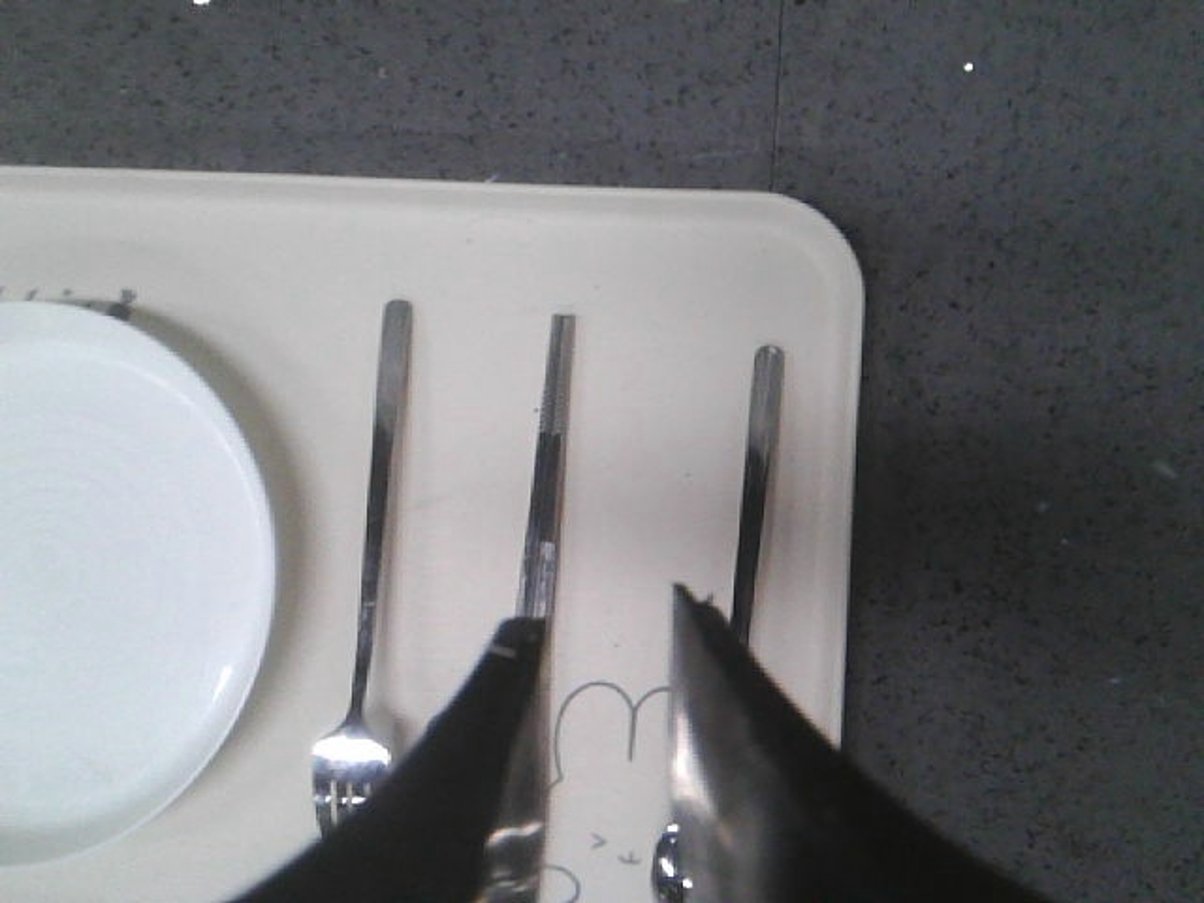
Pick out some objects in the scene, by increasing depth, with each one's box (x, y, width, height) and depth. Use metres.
- silver spoon: [651, 346, 133, 557]; 0.293 m
- silver fork: [312, 299, 100, 536]; 0.299 m
- white plate: [0, 303, 275, 562]; 0.310 m
- white tray: [0, 167, 862, 736]; 0.318 m

